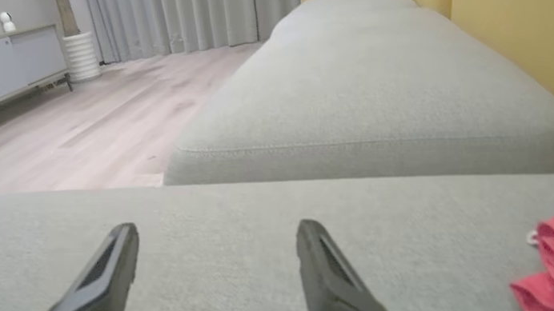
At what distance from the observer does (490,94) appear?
0.578m

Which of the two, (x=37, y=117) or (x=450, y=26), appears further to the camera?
(x=37, y=117)

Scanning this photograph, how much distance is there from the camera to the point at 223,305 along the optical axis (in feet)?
0.683

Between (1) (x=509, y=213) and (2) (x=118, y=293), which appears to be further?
(1) (x=509, y=213)

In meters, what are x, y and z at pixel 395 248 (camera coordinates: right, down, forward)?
(0.071, 0.057, 0.248)

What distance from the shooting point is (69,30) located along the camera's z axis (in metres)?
3.193

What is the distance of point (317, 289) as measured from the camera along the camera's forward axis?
8.7 centimetres

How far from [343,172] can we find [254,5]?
3357 millimetres

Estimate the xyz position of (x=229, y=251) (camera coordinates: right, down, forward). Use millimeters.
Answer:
(-31, 64, 256)

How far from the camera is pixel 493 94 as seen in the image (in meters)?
0.578

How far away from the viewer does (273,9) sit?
11.849 ft

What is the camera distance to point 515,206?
289 millimetres

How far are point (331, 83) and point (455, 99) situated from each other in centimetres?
18.0

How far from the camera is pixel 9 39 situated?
7.686 ft

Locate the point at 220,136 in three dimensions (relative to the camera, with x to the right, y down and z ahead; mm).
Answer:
(-85, -28, 591)

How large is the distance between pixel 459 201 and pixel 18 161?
1848mm

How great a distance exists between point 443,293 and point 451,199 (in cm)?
10.9

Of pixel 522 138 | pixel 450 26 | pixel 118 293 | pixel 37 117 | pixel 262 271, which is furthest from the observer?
pixel 37 117

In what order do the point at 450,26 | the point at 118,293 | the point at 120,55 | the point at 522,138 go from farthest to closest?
the point at 120,55 → the point at 450,26 → the point at 522,138 → the point at 118,293

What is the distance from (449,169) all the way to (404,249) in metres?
0.303

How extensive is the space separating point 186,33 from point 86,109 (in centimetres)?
167.8

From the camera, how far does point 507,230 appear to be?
10.21 inches

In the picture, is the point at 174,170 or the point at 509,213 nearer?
the point at 509,213
